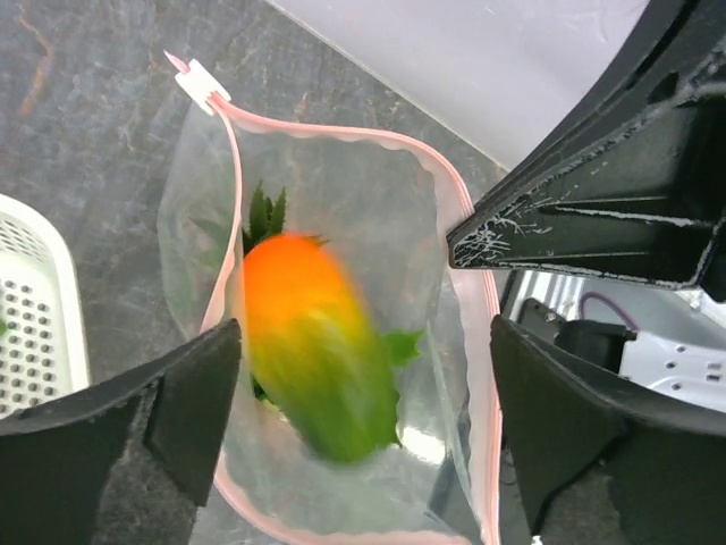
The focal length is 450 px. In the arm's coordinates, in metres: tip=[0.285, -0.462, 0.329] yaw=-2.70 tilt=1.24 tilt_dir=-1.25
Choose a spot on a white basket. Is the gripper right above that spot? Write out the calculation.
White basket: pixel (43, 366)
Going straight down, the gripper lands at: (262, 394)
Gap right in the picture ≈ -0.182 m
Gap up in the picture ≈ 0.017 m
Picture right, in the arm's axes = (cos(yaw), sin(yaw)) = (cos(-2.70), sin(-2.70)) = (-0.904, -0.427)
Picture up, in the arm's axes = (-sin(yaw), cos(yaw)) = (0.427, -0.904)
Move = gap right * picture right + gap up * picture up = -0.182 * (-0.904, -0.427) + 0.017 * (0.427, -0.904) = (0.172, 0.062) m
New position = tip + move = (0.285, -0.462) + (0.172, 0.062) = (0.457, -0.400) m
Distance to move = sqrt(0.172^2 + 0.062^2) = 0.183 m
Lined up (within 0.02 m)? 0.183 >= 0.02, so no
